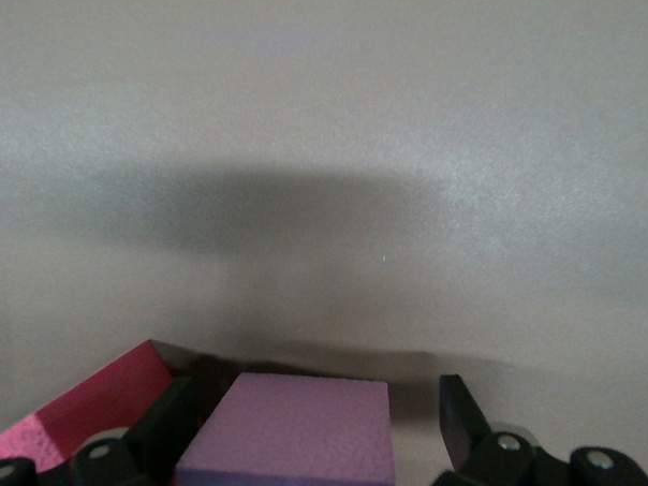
Query: the purple cube less than 7 cm from the end effector fingertips
Result: yep
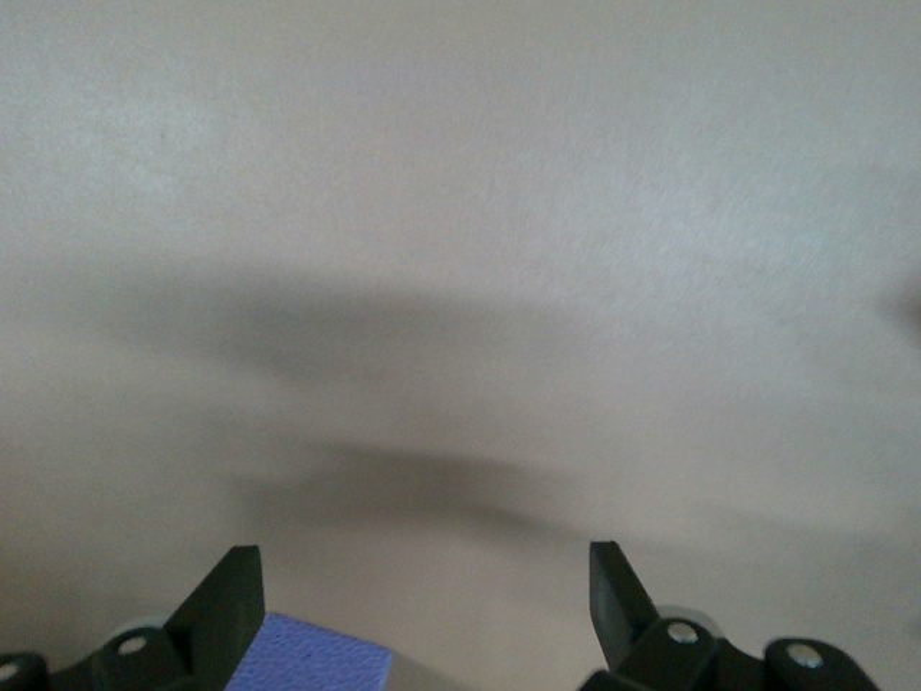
Query: the purple block seen at (310, 658) less than 5 cm from the end effector fingertips
Result: nope
